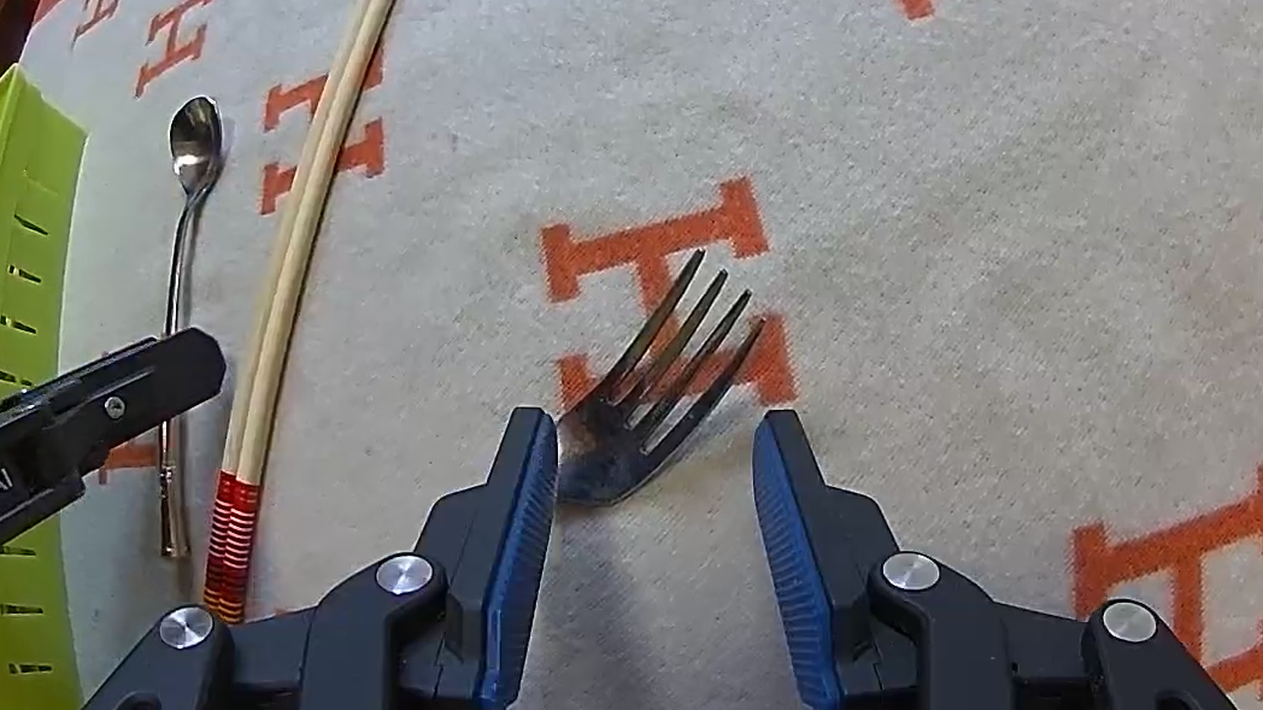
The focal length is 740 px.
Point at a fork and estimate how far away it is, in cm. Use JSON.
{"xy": [609, 429], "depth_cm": 13.9}
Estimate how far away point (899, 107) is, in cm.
14.1
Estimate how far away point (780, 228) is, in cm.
14.2
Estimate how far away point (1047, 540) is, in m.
0.108
